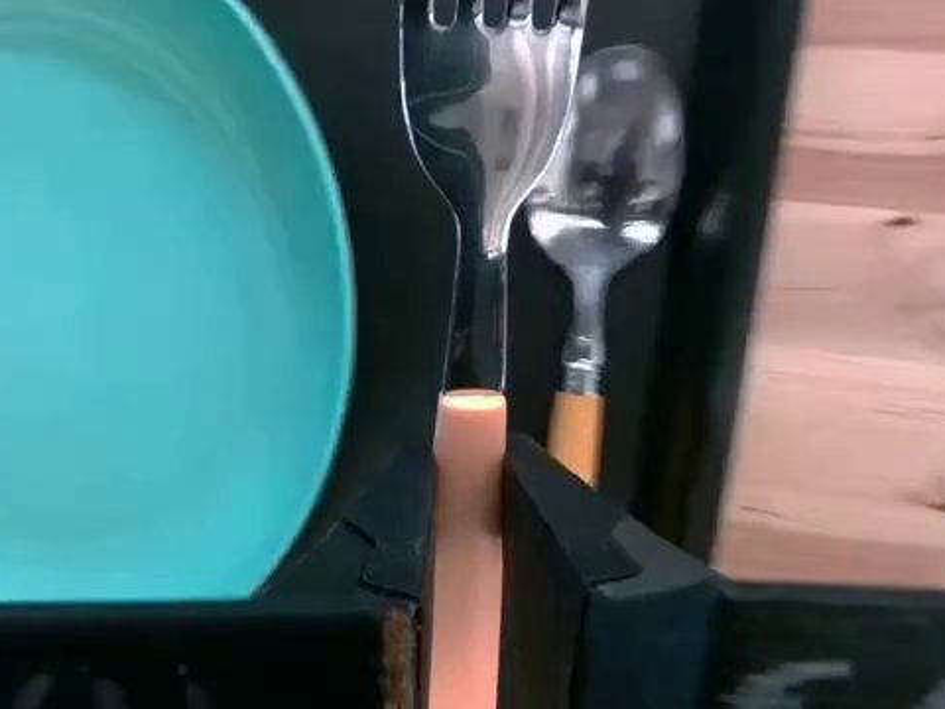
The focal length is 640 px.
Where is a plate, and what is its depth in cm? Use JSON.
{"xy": [60, 292], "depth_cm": 22.7}
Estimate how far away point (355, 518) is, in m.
0.075
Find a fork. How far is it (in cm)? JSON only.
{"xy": [489, 67], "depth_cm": 10.8}
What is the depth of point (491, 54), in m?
0.108
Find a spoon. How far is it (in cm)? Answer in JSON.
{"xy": [607, 190], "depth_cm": 18.7}
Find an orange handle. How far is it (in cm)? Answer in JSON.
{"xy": [575, 434], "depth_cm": 20.0}
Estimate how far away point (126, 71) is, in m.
0.211
